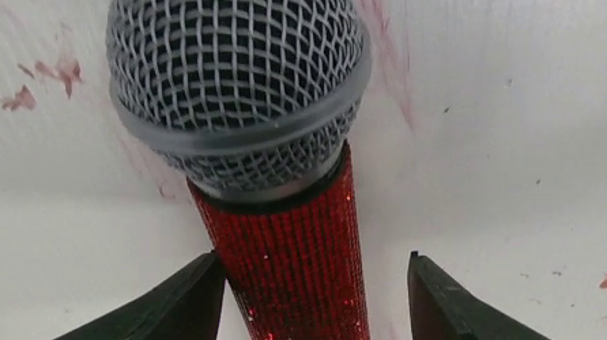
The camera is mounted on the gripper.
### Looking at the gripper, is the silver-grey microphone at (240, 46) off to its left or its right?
left

